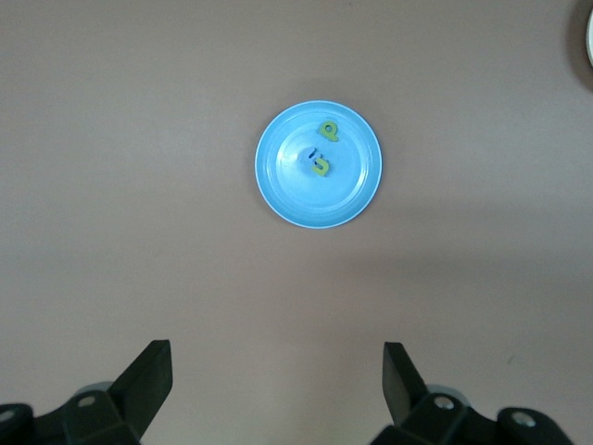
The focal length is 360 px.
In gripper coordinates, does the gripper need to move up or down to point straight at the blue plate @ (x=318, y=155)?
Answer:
up
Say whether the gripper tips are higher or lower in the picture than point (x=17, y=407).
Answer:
higher
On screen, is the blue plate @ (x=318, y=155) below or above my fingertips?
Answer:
above
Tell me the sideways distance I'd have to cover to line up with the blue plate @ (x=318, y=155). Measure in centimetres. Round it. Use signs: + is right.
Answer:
+4
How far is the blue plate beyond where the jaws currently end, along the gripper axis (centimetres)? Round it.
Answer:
42
